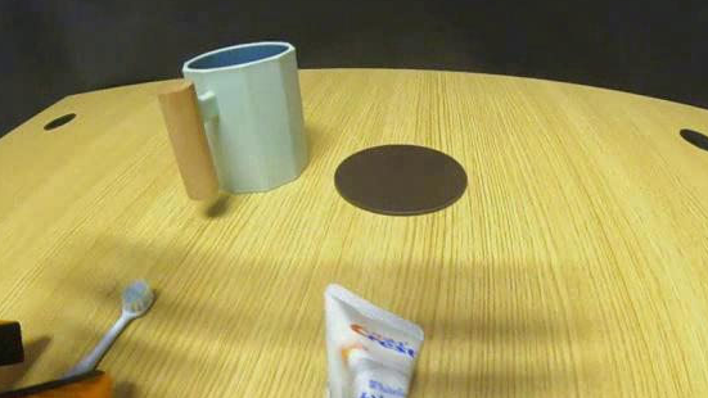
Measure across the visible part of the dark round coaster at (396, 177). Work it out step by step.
Real span ≈ 8.5 cm
Opposite edges: (336, 180), (467, 180)
Apparent span = 467 - 336 = 131 px
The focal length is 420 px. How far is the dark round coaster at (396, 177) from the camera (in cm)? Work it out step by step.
Distance = focal length · real span / apparent span = 420 · 8.5 / 131 = 27.3 cm
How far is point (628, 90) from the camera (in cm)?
38.8
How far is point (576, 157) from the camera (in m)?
0.277
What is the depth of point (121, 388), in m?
0.156
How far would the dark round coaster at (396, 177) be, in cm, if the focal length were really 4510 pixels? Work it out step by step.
Distance = focal length · real span / apparent span = 4510 · 8.5 / 131 = 292.6 cm
